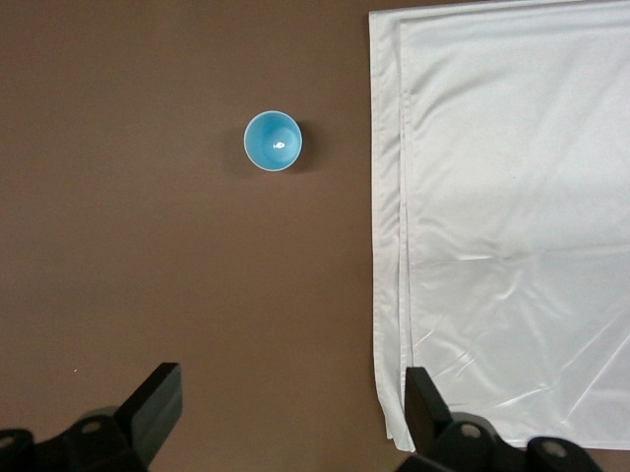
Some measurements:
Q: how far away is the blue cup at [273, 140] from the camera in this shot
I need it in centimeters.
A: It's roughly 57.0 centimetres from the lens.
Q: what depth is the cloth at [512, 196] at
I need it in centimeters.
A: 57.2 centimetres, roughly.
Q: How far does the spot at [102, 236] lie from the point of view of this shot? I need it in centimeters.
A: Around 61.3 centimetres.
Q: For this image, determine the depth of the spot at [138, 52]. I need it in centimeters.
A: 56.1 centimetres from the camera.
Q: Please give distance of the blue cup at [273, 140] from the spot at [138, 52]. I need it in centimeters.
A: 23.8 centimetres or so.
